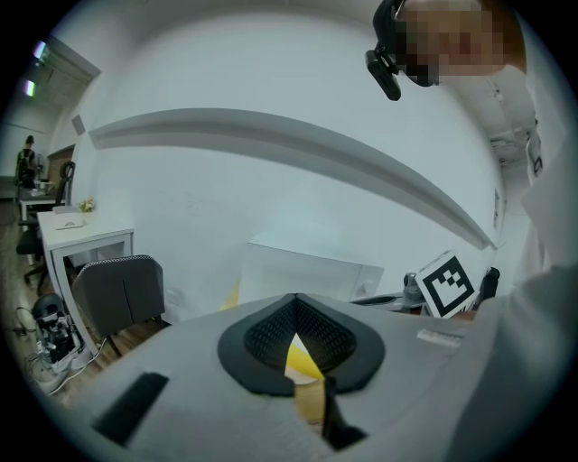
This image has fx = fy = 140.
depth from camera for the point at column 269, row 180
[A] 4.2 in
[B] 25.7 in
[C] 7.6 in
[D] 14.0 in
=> B
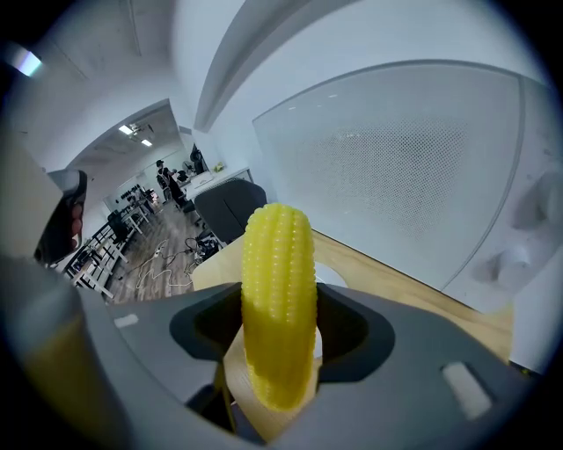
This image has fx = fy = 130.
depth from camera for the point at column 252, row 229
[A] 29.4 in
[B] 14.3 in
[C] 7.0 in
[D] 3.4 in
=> D
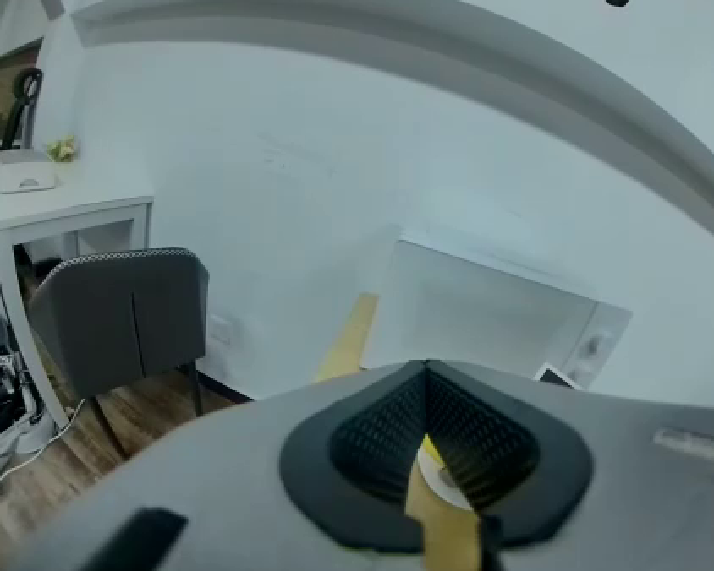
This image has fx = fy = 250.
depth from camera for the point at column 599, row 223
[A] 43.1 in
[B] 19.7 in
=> B
